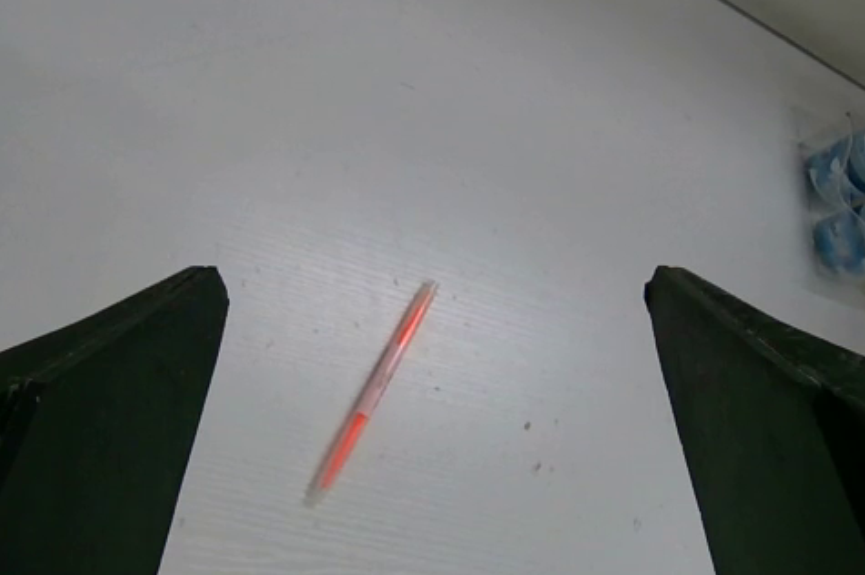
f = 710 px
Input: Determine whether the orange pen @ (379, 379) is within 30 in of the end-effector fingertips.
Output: yes
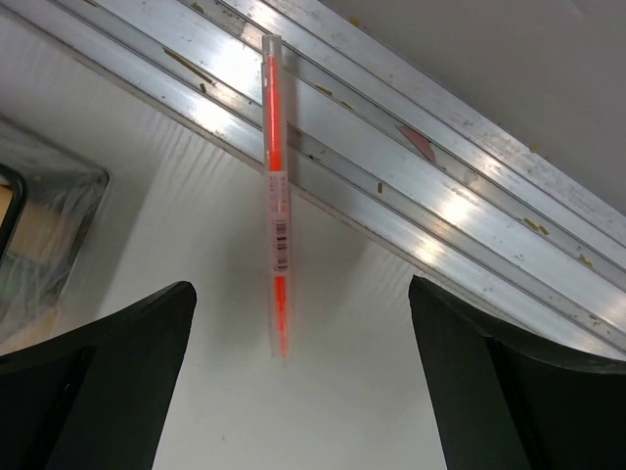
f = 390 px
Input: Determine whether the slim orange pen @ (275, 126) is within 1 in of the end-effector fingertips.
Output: no
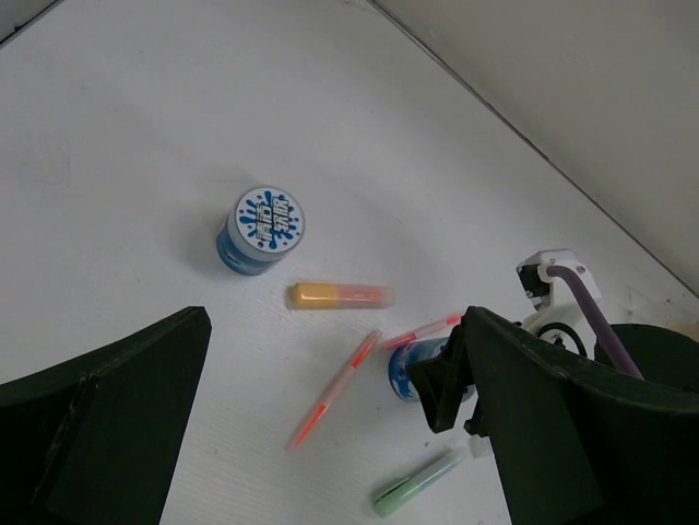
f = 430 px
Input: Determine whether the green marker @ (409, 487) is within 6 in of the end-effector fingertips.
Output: no
